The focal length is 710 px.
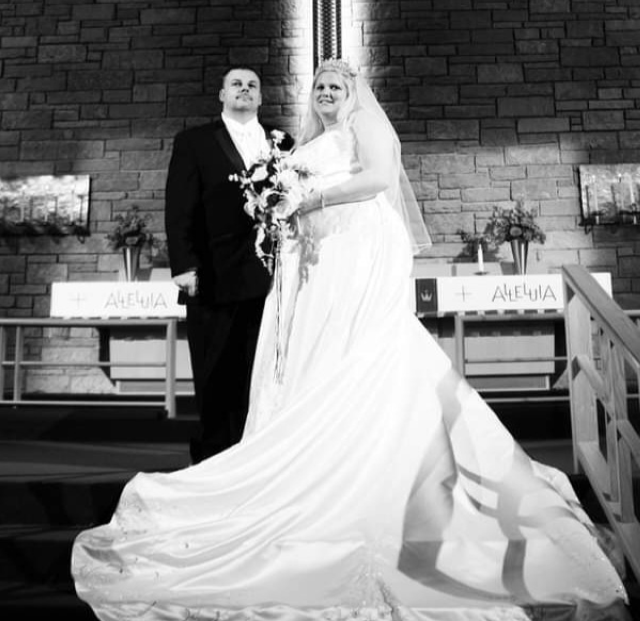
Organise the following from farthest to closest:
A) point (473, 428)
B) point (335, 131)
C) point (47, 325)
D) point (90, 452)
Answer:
1. point (47, 325)
2. point (90, 452)
3. point (335, 131)
4. point (473, 428)

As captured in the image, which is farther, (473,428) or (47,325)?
(47,325)

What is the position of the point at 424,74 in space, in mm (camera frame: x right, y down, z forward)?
(935, -2118, 6374)

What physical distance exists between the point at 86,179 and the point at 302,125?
3.94 metres

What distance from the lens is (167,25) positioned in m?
6.51

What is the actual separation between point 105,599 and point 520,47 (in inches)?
237

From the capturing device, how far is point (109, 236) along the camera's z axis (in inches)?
231

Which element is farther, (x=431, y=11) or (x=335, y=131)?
(x=431, y=11)

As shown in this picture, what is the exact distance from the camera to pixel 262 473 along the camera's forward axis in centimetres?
213

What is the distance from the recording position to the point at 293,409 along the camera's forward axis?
2208 millimetres

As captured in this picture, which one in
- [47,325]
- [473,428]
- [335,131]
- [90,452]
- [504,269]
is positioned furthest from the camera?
[504,269]

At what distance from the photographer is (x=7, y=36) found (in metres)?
6.52

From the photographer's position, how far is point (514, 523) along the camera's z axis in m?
1.97

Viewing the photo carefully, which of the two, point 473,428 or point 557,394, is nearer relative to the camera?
point 473,428

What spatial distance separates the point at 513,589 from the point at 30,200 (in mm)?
5606

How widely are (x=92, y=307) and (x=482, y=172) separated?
3.48m

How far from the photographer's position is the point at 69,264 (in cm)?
622

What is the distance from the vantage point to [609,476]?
230cm

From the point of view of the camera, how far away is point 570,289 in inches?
108

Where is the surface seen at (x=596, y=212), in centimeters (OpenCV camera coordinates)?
(236, -83, 608)

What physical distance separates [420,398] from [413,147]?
443 cm

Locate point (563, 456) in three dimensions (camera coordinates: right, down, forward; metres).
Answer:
(1.06, 0.63, 3.10)

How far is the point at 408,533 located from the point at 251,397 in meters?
0.81
